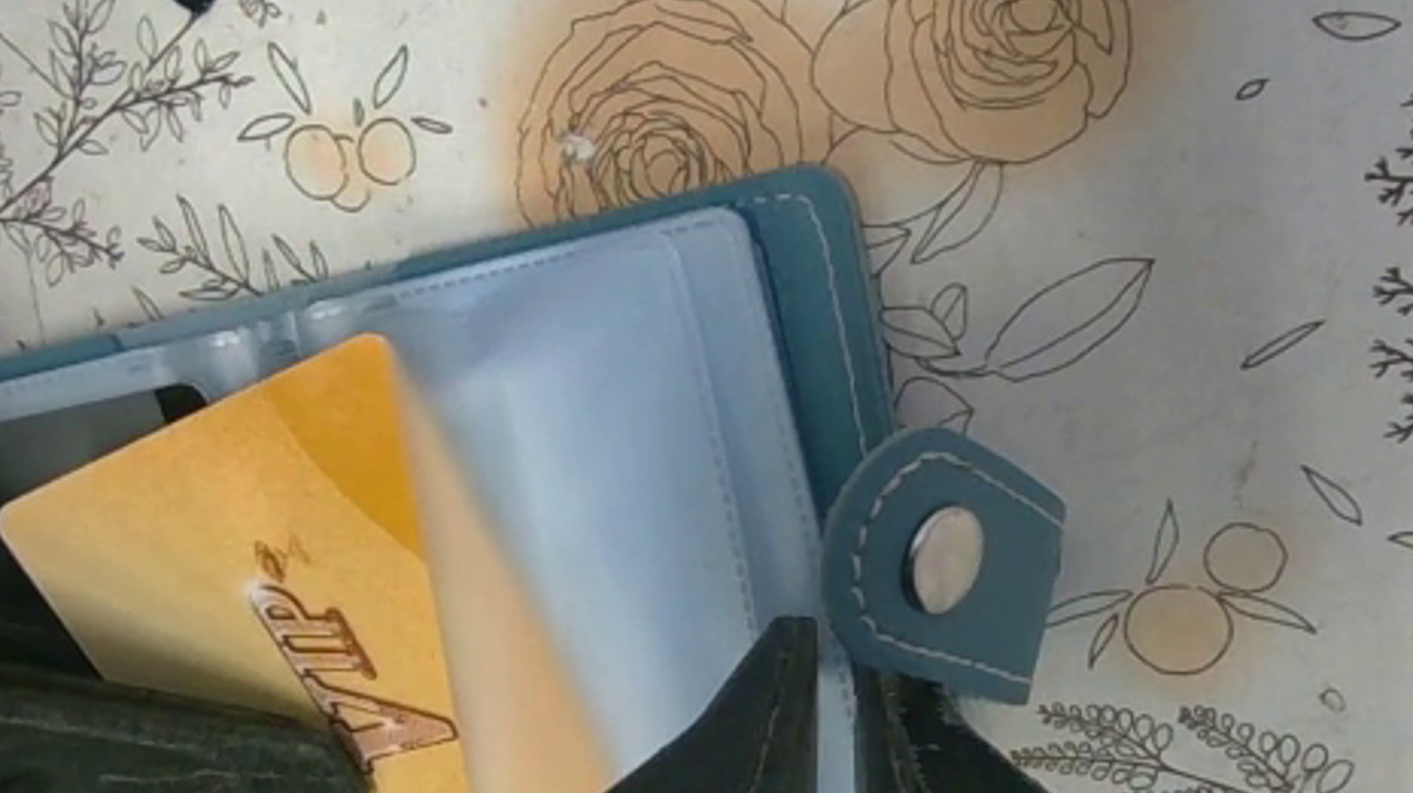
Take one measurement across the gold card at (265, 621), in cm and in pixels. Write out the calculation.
Physical size ≈ 4.5 cm
Edge pixels: (87, 652), (431, 593)
Size in pixels = √((431 - 87)² + (652 - 593)²) = 349 px
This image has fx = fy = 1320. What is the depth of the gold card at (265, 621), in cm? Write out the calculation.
Depth = focal length × physical size / size in pixels = 1320 × 4.5 / 349 = 17.0 cm
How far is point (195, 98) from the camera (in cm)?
16.8
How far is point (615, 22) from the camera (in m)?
0.149
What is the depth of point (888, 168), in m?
0.144
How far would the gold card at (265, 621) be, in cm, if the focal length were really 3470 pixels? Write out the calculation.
Depth = focal length × physical size / size in pixels = 3470 × 4.5 / 349 = 44.7 cm
